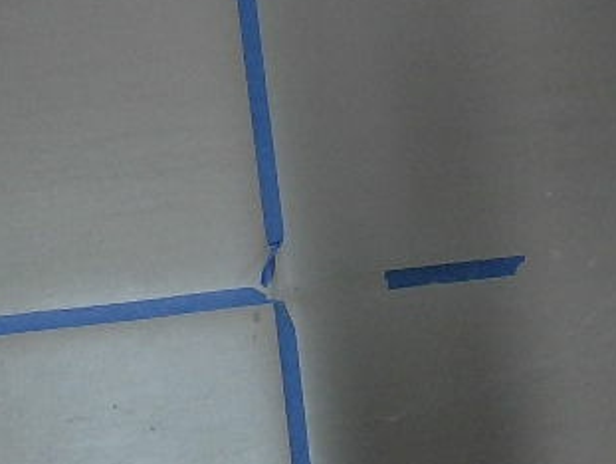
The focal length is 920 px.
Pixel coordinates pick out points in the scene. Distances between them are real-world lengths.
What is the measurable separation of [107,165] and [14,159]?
0.05 meters

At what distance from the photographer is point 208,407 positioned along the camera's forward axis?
496 millimetres

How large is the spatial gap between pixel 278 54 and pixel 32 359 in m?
0.21

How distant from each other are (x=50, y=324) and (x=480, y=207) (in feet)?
0.79

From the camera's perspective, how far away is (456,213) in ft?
1.61

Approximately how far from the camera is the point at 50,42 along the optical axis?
486mm

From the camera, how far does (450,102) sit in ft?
1.60

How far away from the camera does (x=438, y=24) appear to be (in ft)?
1.60

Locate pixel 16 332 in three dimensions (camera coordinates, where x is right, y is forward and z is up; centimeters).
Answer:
(-15.8, 49.3, -5.4)

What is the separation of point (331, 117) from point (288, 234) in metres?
0.07

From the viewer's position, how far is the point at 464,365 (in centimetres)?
49.6

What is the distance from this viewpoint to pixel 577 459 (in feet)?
1.63

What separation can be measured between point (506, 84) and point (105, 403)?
275mm

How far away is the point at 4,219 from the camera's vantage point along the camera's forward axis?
491mm

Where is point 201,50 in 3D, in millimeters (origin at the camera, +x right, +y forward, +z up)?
(-57, 487, 97)

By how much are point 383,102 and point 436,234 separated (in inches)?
3.01

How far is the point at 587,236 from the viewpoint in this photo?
0.49 m

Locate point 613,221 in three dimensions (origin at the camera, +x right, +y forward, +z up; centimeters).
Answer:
(16.3, 49.2, 0.6)
